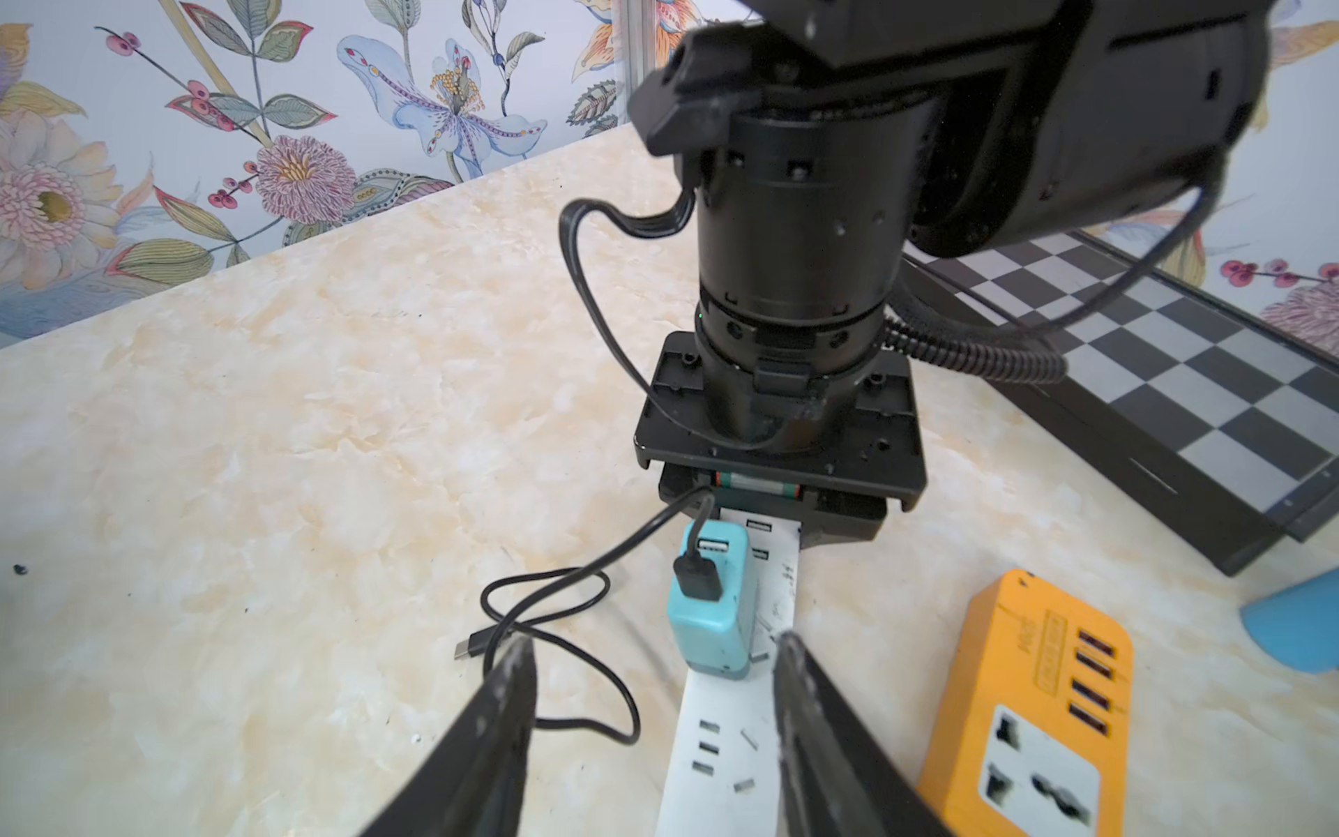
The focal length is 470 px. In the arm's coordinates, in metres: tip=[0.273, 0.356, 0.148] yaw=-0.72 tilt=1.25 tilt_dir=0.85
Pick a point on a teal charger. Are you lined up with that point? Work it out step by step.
Teal charger: at (713, 626)
Going straight down, the gripper lands at: (659, 784)
Gap right in the picture ≈ 0.020 m
Gap up in the picture ≈ 0.033 m
Picture right, in the arm's axes = (cos(yaw), sin(yaw)) = (cos(-0.72), sin(-0.72)) = (0.752, -0.659)
Picture up, in the arm's axes = (-sin(yaw), cos(yaw)) = (0.659, 0.752)
Move = gap right × picture right + gap up × picture up = 0.020 × (0.752, -0.659) + 0.033 × (0.659, 0.752) = (0.037, 0.012) m
New position = tip + move = (0.273, 0.356) + (0.037, 0.012) = (0.310, 0.368) m
Length of the move = √(0.037² + 0.012²) = 0.039 m
Lined up (within 0.02 m)? 0.039 ≥ 0.02, so no
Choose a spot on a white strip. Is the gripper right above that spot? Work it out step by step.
White strip: at (722, 789)
Going straight down, the gripper lands at: (659, 784)
Gap right in the picture ≈ 0.023 m
Gap up in the picture ≈ -0.005 m
Picture right, in the arm's axes = (cos(yaw), sin(yaw)) = (cos(-0.72), sin(-0.72)) = (0.752, -0.659)
Picture up, in the arm's axes = (-sin(yaw), cos(yaw)) = (0.659, 0.752)
Move = gap right × picture right + gap up × picture up = 0.023 × (0.752, -0.659) + (-0.005) × (0.659, 0.752) = (0.014, -0.019) m
New position = tip + move = (0.273, 0.356) + (0.014, -0.019) = (0.287, 0.337) m
Length of the move = √(0.014² + (-0.019)²) = 0.024 m
Lined up (within 0.02 m)? 0.024 ≥ 0.02, so no
